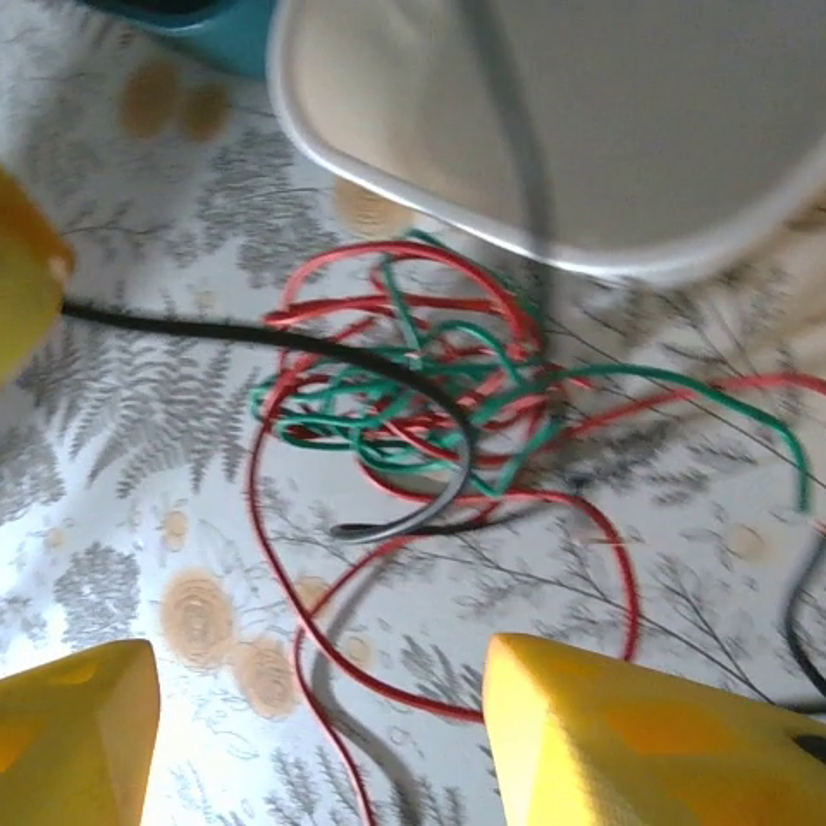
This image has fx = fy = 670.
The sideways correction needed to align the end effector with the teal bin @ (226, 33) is 0.030 m to the left.
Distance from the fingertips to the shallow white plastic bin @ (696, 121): 0.203 m.
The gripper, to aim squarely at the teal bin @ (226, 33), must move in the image up.
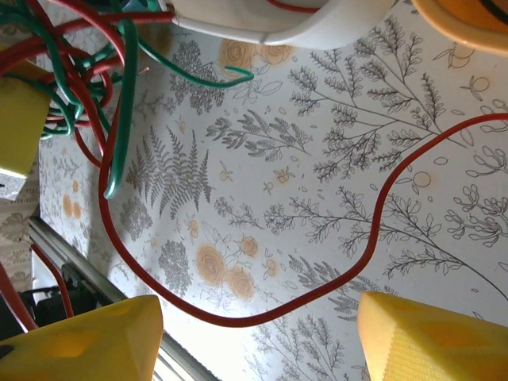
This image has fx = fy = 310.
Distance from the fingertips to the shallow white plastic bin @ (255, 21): 0.217 m.
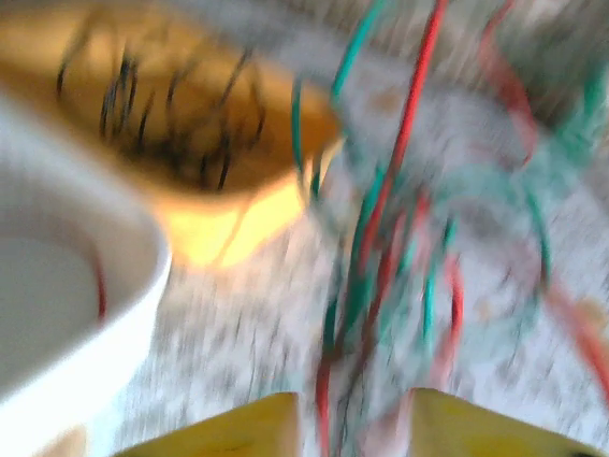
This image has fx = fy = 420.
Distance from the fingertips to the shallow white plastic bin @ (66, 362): 0.112 m.
